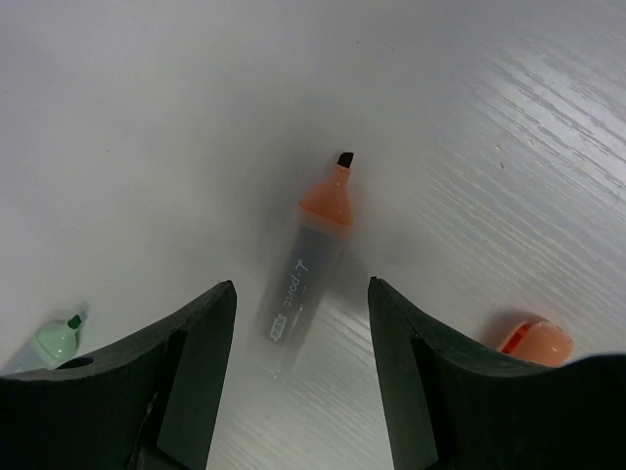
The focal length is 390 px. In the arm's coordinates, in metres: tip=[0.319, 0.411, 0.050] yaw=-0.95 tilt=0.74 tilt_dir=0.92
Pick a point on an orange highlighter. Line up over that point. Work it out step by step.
Orange highlighter: pixel (291, 298)
Where the gripper would land: (304, 284)
Error right in the picture ≈ -0.005 m
Error up in the picture ≈ -0.006 m
Picture right, in the arm's axes = (cos(yaw), sin(yaw)) = (cos(-0.95), sin(-0.95)) = (0.582, -0.813)
Picture up, in the arm's axes = (-sin(yaw), cos(yaw)) = (0.813, 0.582)
Move = error right * picture right + error up * picture up = -0.005 * (0.582, -0.813) + (-0.006) * (0.813, 0.582) = (-0.008, 0.001) m
New position = tip + move = (0.319, 0.411) + (-0.008, 0.001) = (0.311, 0.412) m
Length of the move = sqrt((-0.008)^2 + 0.001^2) = 0.008 m
Lined up already (within 0.02 m)? 0.008 < 0.02, so yes
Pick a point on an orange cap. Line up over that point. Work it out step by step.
Orange cap: pixel (542, 343)
Where the gripper would land: (304, 284)
Error right in the picture ≈ 0.085 m
Error up in the picture ≈ -0.014 m
Picture right, in the arm's axes = (cos(yaw), sin(yaw)) = (cos(-0.95), sin(-0.95)) = (0.582, -0.813)
Picture up, in the arm's axes = (-sin(yaw), cos(yaw)) = (0.813, 0.582)
Move = error right * picture right + error up * picture up = 0.085 * (0.582, -0.813) + (-0.014) * (0.813, 0.582) = (0.038, -0.077) m
New position = tip + move = (0.319, 0.411) + (0.038, -0.077) = (0.357, 0.334) m
Length of the move = sqrt(0.038^2 + (-0.077)^2) = 0.086 m
Lined up already (within 0.02 m)? 0.086 >= 0.02, so no
